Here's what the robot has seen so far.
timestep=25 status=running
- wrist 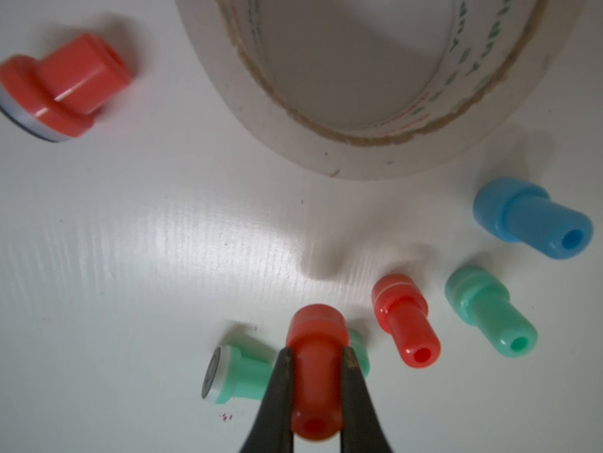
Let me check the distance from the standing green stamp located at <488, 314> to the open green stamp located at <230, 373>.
5.1 inches
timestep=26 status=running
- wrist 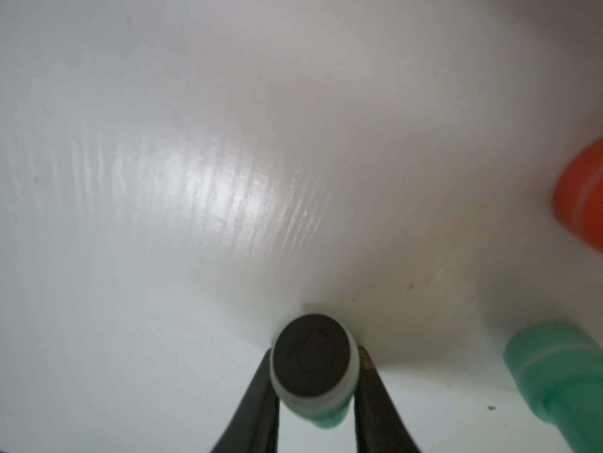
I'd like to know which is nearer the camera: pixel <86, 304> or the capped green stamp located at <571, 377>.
the capped green stamp located at <571, 377>
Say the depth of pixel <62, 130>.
2.7 inches
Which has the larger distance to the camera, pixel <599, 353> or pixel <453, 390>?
pixel <453, 390>
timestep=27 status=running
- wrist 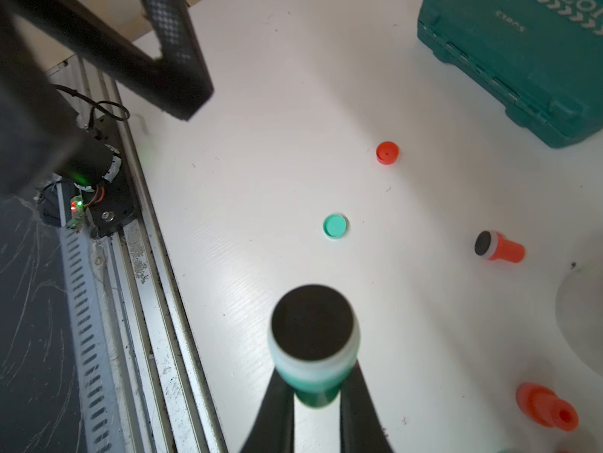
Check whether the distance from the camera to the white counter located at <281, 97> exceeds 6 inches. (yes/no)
yes
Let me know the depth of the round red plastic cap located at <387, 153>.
11.7 inches
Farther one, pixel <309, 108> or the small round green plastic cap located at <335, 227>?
pixel <309, 108>
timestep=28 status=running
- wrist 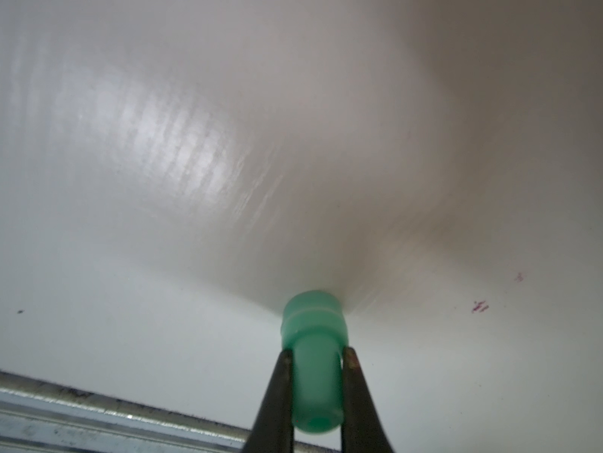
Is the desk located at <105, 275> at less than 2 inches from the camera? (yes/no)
no
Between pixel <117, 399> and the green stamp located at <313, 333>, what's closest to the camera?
the green stamp located at <313, 333>
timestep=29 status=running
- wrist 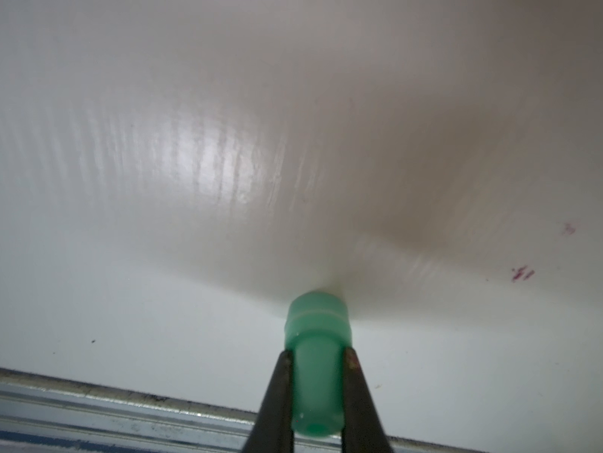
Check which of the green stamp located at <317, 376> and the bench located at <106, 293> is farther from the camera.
the bench
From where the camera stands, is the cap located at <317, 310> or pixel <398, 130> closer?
pixel <398, 130>
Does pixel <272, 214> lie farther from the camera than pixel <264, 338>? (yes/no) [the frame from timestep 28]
no
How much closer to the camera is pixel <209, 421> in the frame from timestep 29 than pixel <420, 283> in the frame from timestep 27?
3.8 inches
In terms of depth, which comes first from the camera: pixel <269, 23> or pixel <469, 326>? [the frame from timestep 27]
pixel <469, 326>
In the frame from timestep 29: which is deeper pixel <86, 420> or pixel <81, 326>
pixel <86, 420>
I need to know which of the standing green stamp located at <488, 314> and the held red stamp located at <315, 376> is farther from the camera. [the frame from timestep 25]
the standing green stamp
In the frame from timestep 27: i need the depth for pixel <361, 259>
10.6 inches
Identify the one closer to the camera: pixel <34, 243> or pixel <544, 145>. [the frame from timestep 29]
pixel <544, 145>
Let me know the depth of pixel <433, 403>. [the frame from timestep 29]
5.4 inches
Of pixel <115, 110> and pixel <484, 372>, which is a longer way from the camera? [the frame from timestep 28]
pixel <484, 372>
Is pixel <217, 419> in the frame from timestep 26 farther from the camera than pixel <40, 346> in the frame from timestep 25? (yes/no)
no
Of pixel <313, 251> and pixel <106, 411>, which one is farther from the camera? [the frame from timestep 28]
pixel <106, 411>
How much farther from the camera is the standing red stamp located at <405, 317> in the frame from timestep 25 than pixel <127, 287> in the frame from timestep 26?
1.0 inches
